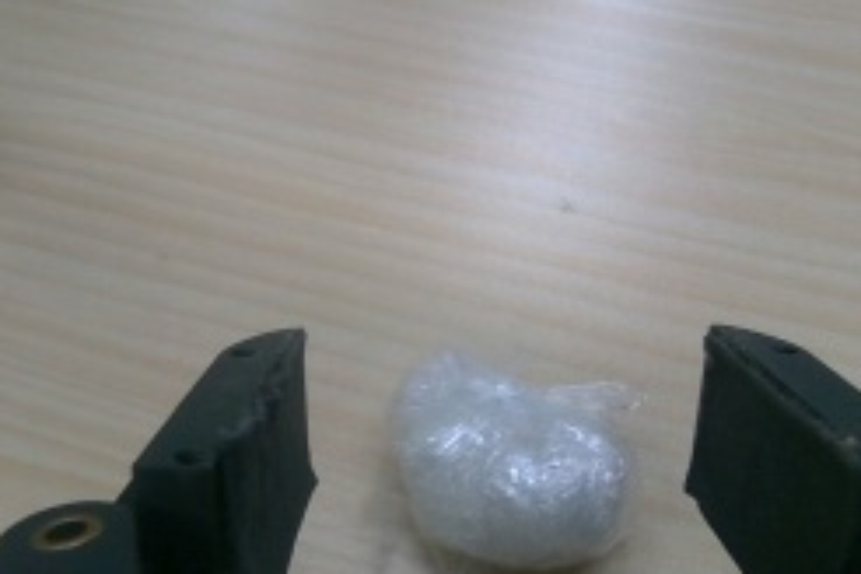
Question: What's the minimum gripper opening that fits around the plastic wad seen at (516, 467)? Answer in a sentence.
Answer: I'd put it at 4.3 centimetres.

